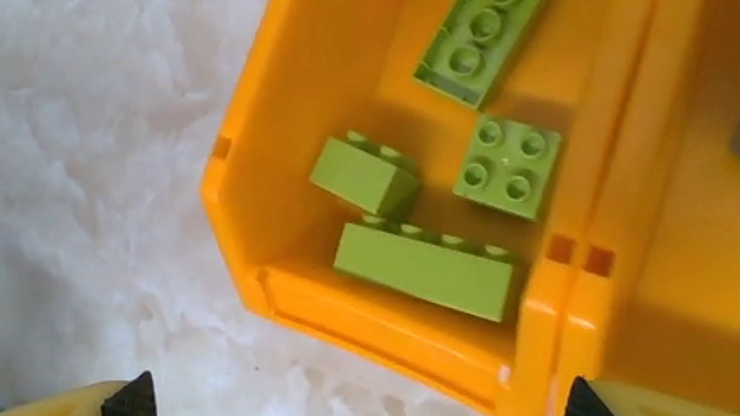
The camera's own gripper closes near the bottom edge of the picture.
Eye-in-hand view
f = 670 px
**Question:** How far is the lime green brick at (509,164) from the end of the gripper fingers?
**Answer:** 0.157m

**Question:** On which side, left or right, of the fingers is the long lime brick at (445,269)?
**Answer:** right

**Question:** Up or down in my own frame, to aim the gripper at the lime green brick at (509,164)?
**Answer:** down

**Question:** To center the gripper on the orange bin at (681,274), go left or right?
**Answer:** right

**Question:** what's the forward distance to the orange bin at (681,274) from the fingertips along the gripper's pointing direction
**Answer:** 0.116m

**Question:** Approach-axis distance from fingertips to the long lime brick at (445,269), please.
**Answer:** 0.119m

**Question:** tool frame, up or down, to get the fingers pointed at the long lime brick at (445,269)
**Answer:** down

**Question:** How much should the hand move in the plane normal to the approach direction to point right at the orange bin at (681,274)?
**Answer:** 0.111m to the right; 0.059m down

